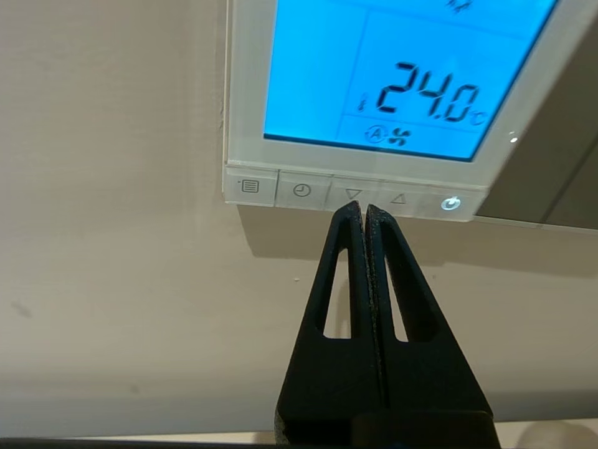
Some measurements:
Measured point to point, the up-arrow button seen at (398, 199) and the down-arrow button seen at (350, 192) are 1.7 centimetres apart.
The segment joining the point at (190, 307) and the point at (5, 358) has a length of 11.1 centimetres.
The up-arrow button seen at (398, 199) is at a depth of 13.5 centimetres.
The range from the camera to the down-arrow button seen at (350, 192) is 13.2 centimetres.
The camera sees the point at (536, 405) at a depth of 30.6 centimetres.
